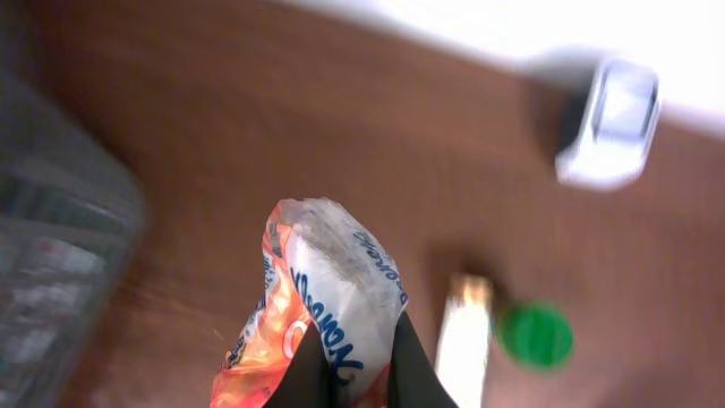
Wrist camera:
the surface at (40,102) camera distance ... 42 cm.
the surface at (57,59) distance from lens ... 44 cm.
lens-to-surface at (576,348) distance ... 46 cm.
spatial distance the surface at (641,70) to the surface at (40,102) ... 72 cm.
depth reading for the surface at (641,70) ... 45 cm.
